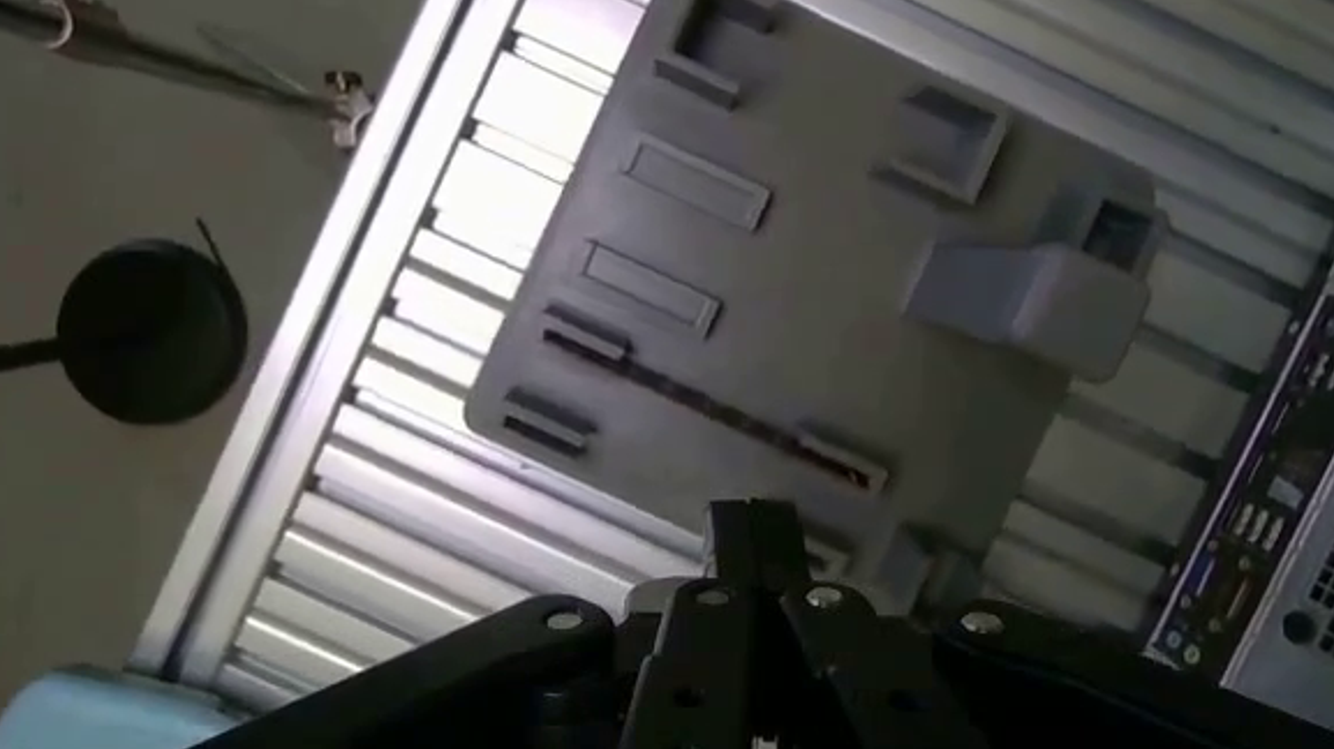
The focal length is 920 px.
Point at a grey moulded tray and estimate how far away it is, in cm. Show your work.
Position in the image: (819, 262)
Endpoints: (566, 187), (1053, 412)
Apparent size = √((1053 - 566)² + (412 - 187)²) = 536 px
Actual size ≈ 21.5 cm
Depth = focal length · actual size / apparent size = 920 · 21.5 / 536 = 36.9 cm
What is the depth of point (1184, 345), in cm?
37.2
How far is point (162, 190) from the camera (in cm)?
117.4
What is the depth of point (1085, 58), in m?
0.368
